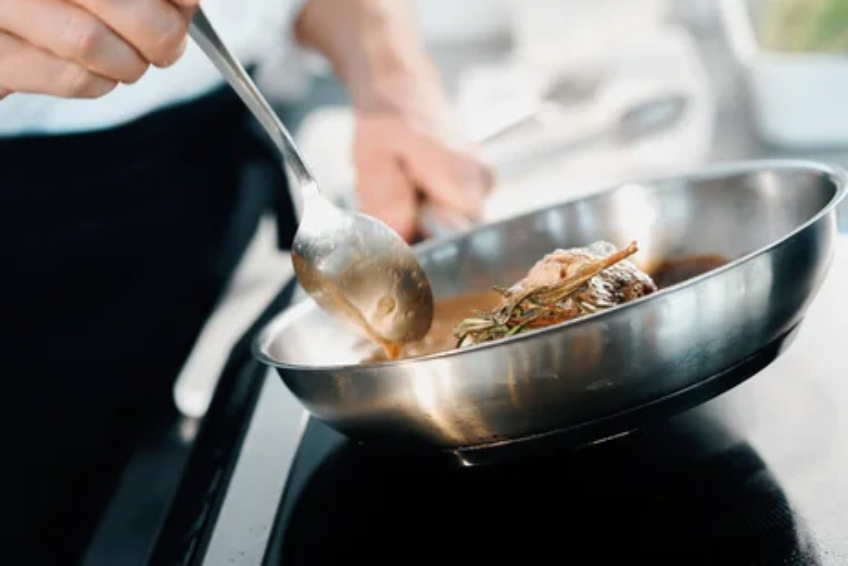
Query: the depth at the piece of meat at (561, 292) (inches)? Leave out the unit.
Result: 30.4
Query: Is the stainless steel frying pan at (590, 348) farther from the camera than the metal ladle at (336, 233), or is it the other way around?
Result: metal ladle
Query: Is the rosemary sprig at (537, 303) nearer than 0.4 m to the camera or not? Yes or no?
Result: no
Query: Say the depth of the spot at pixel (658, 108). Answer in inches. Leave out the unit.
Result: 49.6
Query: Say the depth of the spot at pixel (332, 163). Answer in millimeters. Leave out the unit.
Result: 1283
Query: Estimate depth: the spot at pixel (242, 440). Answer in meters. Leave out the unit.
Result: 0.834
